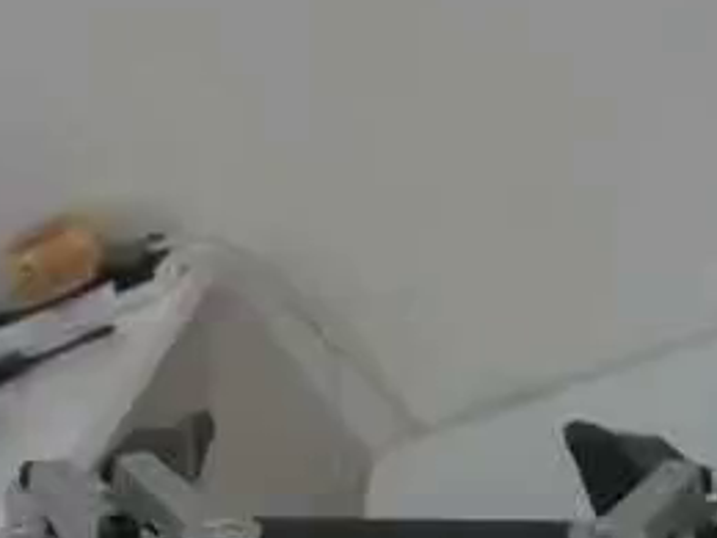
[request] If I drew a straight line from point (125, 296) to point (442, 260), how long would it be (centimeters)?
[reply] 23.6 cm.
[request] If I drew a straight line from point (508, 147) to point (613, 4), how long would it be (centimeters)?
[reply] 12.3 cm.
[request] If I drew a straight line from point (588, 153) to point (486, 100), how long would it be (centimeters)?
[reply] 8.3 cm.
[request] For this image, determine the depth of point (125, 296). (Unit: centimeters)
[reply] 64.8 cm.
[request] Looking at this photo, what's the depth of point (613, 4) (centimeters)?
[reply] 62.1 cm.
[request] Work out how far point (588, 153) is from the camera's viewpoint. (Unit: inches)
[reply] 25.8 in.
